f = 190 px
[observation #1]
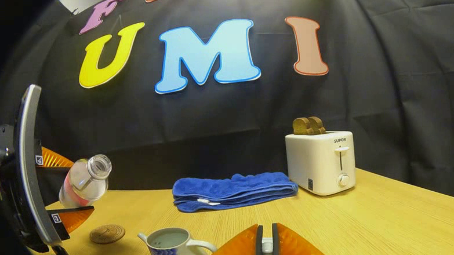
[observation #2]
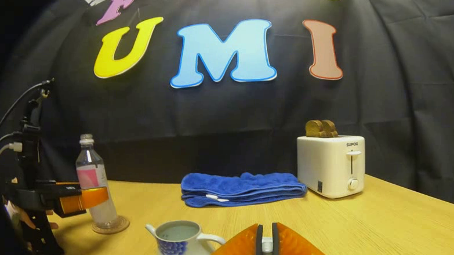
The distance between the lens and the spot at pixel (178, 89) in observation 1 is 0.62 metres.
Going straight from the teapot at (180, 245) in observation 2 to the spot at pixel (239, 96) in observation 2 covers 0.54 metres.
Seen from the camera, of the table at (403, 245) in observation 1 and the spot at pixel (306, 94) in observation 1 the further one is the spot at pixel (306, 94) in observation 1.
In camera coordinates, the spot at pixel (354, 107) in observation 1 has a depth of 0.60 metres.
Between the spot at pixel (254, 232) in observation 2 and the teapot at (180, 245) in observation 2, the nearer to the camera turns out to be the spot at pixel (254, 232) in observation 2.
